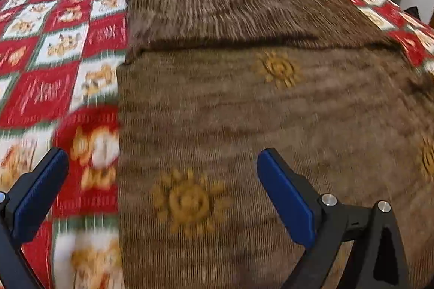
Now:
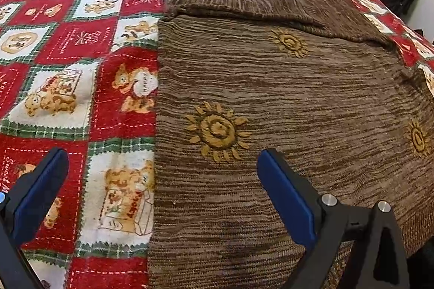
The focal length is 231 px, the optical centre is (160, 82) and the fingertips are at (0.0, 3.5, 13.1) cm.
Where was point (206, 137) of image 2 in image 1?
[175, 212]
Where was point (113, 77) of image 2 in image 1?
[70, 146]
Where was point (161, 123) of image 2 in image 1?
[123, 203]
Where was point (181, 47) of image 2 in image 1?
[145, 99]
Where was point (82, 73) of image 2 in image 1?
[38, 143]
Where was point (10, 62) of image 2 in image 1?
out of view
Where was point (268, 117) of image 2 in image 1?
[251, 176]
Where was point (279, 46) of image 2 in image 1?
[266, 76]
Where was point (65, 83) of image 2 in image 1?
[21, 156]
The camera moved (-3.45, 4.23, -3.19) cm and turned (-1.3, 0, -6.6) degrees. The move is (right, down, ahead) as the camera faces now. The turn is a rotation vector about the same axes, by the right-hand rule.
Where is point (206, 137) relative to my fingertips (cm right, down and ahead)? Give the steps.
Same point in image 1: (175, 212)
Lens distortion: too large to triangulate
Depth by eye ~ 16.8 cm
Right of the camera ~ 3.4 cm
Down from the camera ~ 4.2 cm
From the fingertips = (right, down, depth) - fingertips = (3.4, 4.2, 16.8) - (0.0, 3.5, 13.1) = (3.4, 0.7, 3.7) cm
Is that point where the fingertips would close? no
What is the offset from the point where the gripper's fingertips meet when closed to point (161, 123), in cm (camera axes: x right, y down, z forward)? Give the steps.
Same point in image 1: (123, 203)
Lens distortion: too large to triangulate
Depth by eye ~ 17.6 cm
Right of the camera = (x - centre x) * depth / focal length = (161 - 160) * 17.6 / 231 = 0.1 cm
Down from the camera = (y - centre y) * depth / focal length = (123 - 82) * 17.6 / 231 = 3.1 cm
From the fingertips = (right, down, depth) - fingertips = (0.1, 3.1, 17.6) - (0.0, 3.5, 13.1) = (0.1, -0.4, 4.5) cm
Is that point where the fingertips would close? no
